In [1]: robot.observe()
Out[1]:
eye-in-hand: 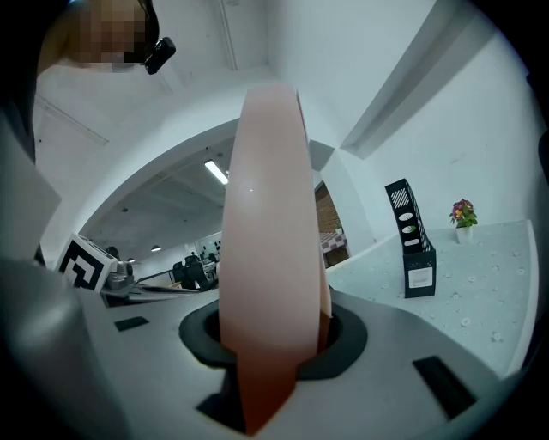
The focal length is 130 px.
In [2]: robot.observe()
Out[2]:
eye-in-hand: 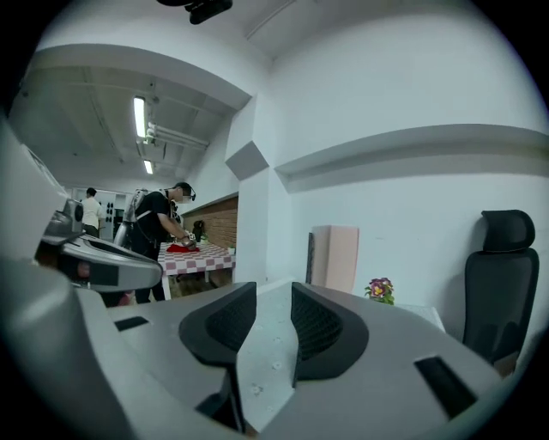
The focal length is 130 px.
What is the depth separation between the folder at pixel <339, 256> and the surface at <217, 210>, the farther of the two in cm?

roughly 182 cm

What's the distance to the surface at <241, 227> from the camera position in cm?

roughly 104 cm

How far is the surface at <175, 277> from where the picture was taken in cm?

roughly 201 cm

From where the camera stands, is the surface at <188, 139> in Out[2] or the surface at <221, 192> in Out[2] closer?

the surface at <221, 192> in Out[2]

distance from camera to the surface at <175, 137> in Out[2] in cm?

roughly 214 cm

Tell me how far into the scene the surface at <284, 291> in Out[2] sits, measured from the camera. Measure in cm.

roughly 61 cm

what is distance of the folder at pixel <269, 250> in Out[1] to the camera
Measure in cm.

roughly 6 cm

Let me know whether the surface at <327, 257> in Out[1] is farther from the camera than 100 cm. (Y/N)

Y

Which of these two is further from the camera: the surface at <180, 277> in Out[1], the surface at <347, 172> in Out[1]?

the surface at <180, 277> in Out[1]

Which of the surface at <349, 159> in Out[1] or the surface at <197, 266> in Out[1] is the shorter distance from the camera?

the surface at <349, 159> in Out[1]

